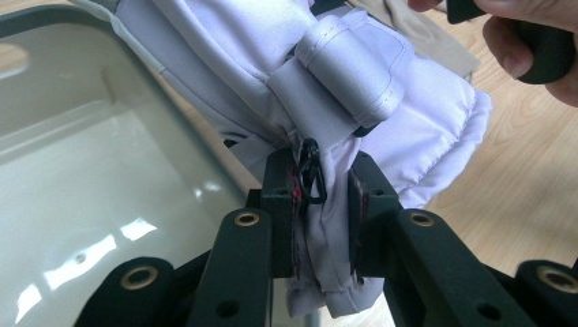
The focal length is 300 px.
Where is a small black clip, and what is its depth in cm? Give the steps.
Position in the image: (310, 157)
Endpoints: (305, 141), (315, 203)
Size in pixels = sqrt((315 - 305)^2 + (203 - 141)^2) = 63 px
Real size: about 1.9 cm
Distance from the camera = focal length * real size / size in pixels = 300 * 1.9 / 63 = 9.0 cm
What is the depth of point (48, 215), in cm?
21.7
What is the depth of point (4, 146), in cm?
22.9
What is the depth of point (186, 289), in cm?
6.4
